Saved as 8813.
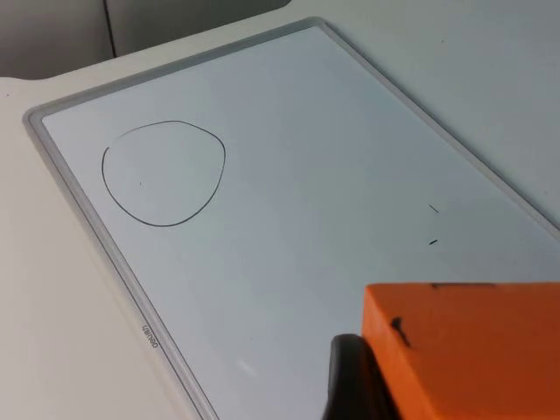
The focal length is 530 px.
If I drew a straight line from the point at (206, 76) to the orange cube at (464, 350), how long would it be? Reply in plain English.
The Euclidean distance from the point at (206, 76) to the orange cube at (464, 350) measures 0.574 metres.
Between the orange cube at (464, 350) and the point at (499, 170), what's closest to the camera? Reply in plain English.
Between the orange cube at (464, 350) and the point at (499, 170), the one closer to the camera is the orange cube at (464, 350).
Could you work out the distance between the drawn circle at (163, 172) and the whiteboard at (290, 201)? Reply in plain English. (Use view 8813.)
The distance from the drawn circle at (163, 172) to the whiteboard at (290, 201) is 0.129 metres.
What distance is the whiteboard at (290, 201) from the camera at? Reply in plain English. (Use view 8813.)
The range from the camera to the whiteboard at (290, 201) is 0.523 metres.
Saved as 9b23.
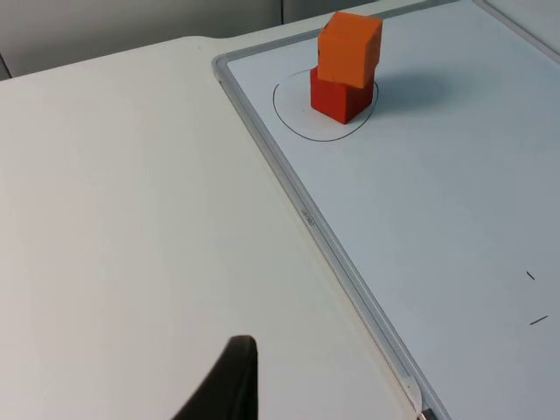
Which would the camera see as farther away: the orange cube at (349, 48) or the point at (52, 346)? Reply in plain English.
Comparing the point at (52, 346) and the orange cube at (349, 48), the more distant object is the orange cube at (349, 48).
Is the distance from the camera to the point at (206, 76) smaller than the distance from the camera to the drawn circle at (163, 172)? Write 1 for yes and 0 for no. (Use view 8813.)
0
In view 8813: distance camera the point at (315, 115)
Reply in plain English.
Along the camera's viewing axis, the point at (315, 115) is 0.602 metres out.
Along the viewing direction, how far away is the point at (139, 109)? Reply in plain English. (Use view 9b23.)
From where the picture was taken, the point at (139, 109) is about 0.632 metres away.
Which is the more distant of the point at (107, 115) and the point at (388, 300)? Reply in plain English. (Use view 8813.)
Of the point at (107, 115) and the point at (388, 300), the more distant from the viewpoint is the point at (107, 115).
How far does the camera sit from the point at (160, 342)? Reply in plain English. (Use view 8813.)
Relative to the camera, the point at (160, 342) sits at a depth of 0.429 metres.
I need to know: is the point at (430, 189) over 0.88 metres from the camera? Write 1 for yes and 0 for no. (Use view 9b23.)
0
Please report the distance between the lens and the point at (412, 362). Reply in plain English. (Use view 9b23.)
The distance between the camera and the point at (412, 362) comes out to 0.406 metres.
